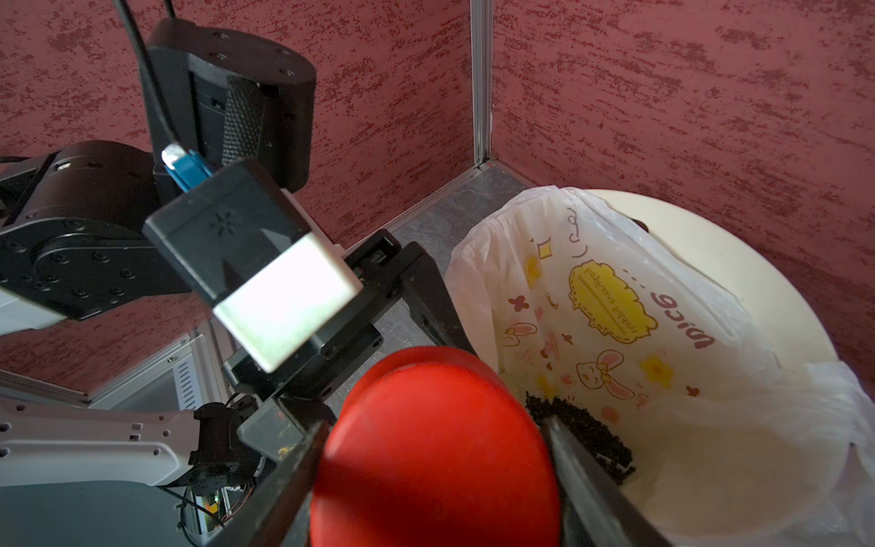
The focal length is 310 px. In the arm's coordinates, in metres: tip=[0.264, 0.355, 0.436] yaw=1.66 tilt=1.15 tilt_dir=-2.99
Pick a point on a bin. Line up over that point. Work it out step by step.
Bin: at (738, 246)
Where the gripper would land: (434, 443)
Error right in the picture ≈ 0.241 m
Error up in the picture ≈ 0.157 m
Picture right, in the arm's axes = (cos(yaw), sin(yaw)) = (cos(1.66), sin(1.66)) = (-0.089, 0.996)
Picture up, in the arm's axes = (-sin(yaw), cos(yaw)) = (-0.996, -0.089)
Move = error right · picture right + error up · picture up = 0.241 · (-0.089, 0.996) + 0.157 · (-0.996, -0.089) = (-0.178, 0.226) m
Target = tip + move = (0.264, 0.355) + (-0.178, 0.226) = (0.086, 0.581) m
Length of the move = √((-0.178)² + 0.226²) = 0.288 m
Lined up already (within 0.02 m)? 0.288 ≥ 0.02, so no
